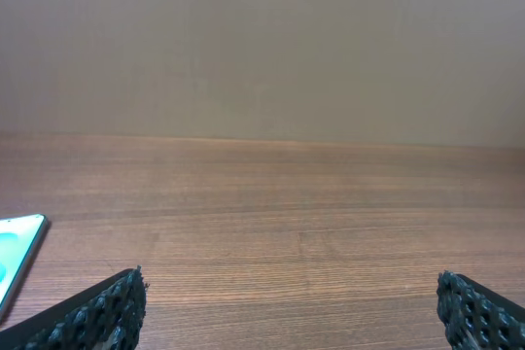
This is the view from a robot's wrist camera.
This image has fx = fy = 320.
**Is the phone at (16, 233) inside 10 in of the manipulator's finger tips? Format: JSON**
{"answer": false}

